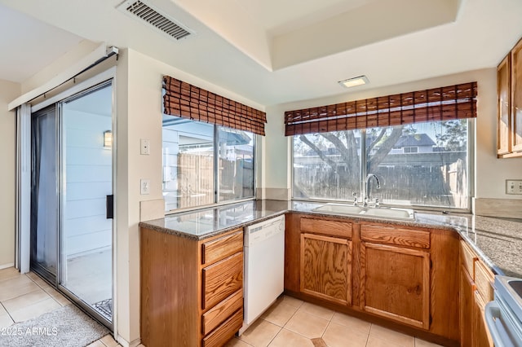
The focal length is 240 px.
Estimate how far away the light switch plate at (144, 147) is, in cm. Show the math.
Edges: (145, 139), (144, 155)
Real size ≈ 12.0 cm
Apparent size = √((145 − 144)² + (155 − 139)²) = 16 px
Distance from the camera = focal length × real size ÷ apparent size = 240 × 12.0 ÷ 16 = 180.0 cm
